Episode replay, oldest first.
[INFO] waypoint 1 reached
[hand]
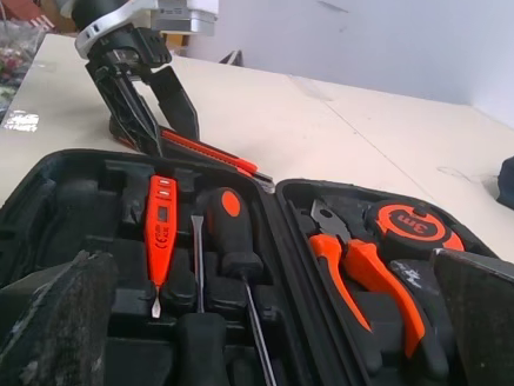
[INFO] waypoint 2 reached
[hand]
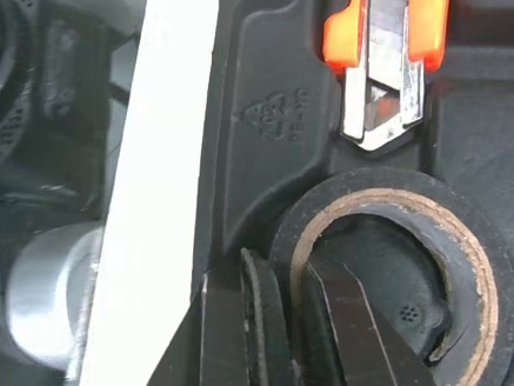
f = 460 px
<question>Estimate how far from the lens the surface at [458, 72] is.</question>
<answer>approximately 105 mm</answer>
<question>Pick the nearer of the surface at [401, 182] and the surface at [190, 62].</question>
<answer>the surface at [401, 182]</answer>
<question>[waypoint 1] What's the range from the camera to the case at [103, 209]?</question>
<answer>approximately 270 mm</answer>
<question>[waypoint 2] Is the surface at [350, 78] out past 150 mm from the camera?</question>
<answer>no</answer>
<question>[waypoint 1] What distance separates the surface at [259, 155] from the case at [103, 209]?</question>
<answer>approximately 184 mm</answer>
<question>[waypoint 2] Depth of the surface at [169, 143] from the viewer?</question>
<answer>approximately 131 mm</answer>
